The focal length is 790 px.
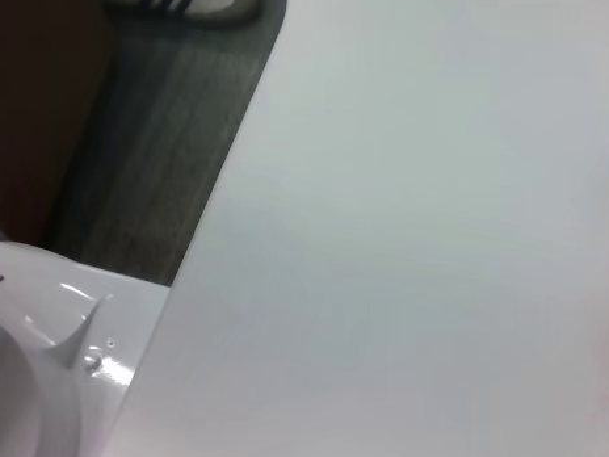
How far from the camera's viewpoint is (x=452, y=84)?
0.259 metres

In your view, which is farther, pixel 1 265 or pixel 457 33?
pixel 1 265

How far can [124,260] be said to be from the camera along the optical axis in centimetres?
106.5

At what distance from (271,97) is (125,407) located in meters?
0.109

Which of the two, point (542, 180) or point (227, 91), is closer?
point (542, 180)

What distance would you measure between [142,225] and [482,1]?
0.866m

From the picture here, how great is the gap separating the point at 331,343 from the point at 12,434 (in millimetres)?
462

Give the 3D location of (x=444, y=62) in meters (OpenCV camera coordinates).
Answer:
(0.047, -0.056, 0.263)

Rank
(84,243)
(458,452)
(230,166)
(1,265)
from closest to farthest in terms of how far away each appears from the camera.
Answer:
(458,452)
(230,166)
(1,265)
(84,243)

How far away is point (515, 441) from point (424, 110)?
0.106 meters

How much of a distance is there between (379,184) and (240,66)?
958 mm

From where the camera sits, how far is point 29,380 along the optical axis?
634 millimetres

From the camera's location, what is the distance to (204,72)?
1174 millimetres

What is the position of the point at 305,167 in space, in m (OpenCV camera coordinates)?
(0.000, -0.019, 0.253)

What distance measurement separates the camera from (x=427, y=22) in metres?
0.271

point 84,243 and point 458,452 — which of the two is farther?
point 84,243

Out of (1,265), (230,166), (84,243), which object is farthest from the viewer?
(84,243)

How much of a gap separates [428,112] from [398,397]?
9.3 centimetres

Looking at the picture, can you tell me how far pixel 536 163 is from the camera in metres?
0.243

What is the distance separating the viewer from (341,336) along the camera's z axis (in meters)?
0.228

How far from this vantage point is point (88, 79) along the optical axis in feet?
3.698

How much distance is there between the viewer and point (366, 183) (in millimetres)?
248

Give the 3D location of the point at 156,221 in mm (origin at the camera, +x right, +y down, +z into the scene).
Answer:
(-199, -10, 1086)
